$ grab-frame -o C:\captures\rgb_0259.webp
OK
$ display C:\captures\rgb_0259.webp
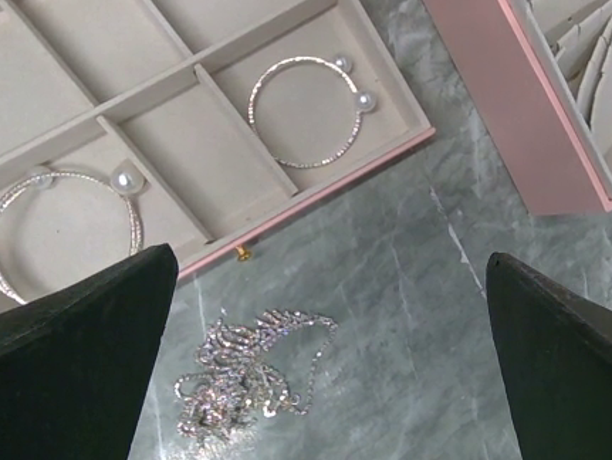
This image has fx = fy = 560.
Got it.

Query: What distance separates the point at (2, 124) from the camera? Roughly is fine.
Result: 0.28 m.
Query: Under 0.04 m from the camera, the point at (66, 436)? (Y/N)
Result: N.
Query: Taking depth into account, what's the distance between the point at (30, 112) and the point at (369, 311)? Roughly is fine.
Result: 0.20 m.
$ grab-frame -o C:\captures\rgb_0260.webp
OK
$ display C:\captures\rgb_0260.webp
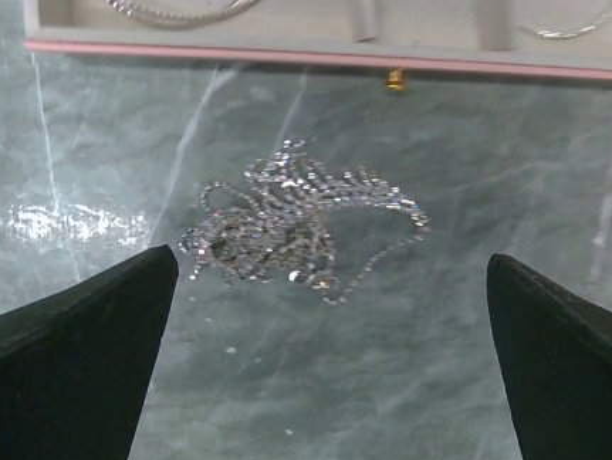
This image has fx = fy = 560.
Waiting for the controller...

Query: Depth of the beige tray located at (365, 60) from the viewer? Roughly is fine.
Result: 0.17 m.
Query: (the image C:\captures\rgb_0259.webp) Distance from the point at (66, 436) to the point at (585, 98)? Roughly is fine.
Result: 0.22 m.
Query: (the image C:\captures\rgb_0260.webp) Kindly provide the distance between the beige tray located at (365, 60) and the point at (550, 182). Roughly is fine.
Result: 0.10 m.
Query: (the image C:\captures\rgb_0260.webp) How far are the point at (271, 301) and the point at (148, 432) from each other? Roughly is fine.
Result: 0.07 m.
